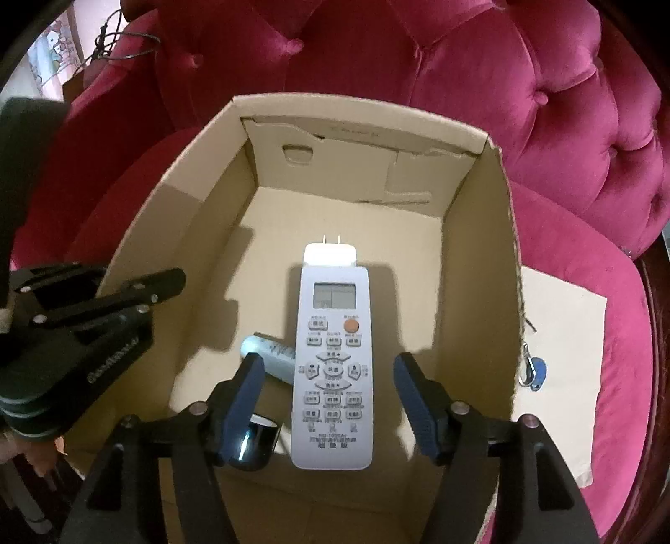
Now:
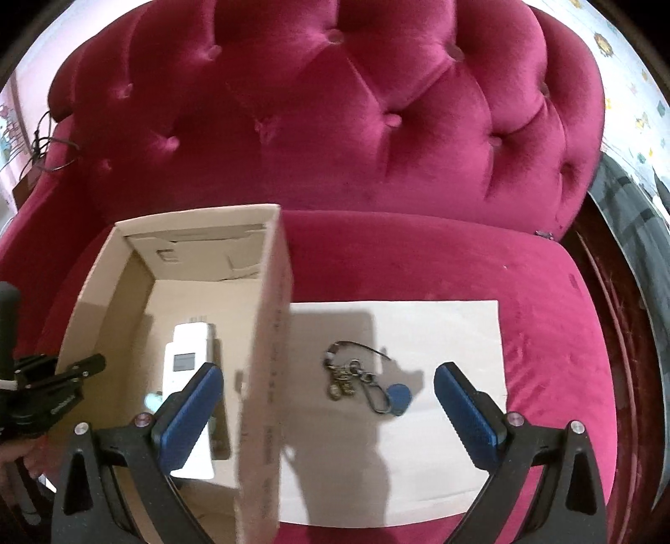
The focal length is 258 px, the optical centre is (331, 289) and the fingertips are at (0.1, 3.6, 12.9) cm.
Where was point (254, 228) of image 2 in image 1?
[446, 149]
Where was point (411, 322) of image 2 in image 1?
[550, 296]
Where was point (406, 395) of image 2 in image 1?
[543, 371]
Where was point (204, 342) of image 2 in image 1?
[364, 273]
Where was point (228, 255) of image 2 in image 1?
[389, 173]
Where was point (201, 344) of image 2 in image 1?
[360, 273]
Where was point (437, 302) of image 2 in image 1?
[567, 283]
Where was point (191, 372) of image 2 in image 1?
[348, 313]
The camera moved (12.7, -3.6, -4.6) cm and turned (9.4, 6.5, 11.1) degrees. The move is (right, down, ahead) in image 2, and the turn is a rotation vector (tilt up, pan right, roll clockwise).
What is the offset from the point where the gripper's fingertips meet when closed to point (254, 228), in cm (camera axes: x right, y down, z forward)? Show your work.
In image 1: (446, 149)
Lens distortion: too large to triangulate
Estimated depth ≈ 24.1 cm
Right of the camera ≈ -7.5 cm
Down from the camera ≈ -6.0 cm
Offset = (right, down, depth) − fingertips = (-7.5, -6.0, 24.1) − (0.1, 3.6, 12.9) = (-7.6, -9.6, 11.2) cm
Is that point where the fingertips would close? no
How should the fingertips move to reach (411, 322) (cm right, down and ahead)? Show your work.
In image 1: (550, 296)
Lens distortion: too large to triangulate
Estimated depth ≈ 27.7 cm
Right of the camera ≈ 9.0 cm
Down from the camera ≈ 3.6 cm
Offset = (right, down, depth) − fingertips = (9.0, 3.6, 27.7) − (0.1, 3.6, 12.9) = (8.9, 0.0, 14.8) cm
Is that point where the fingertips would close? no
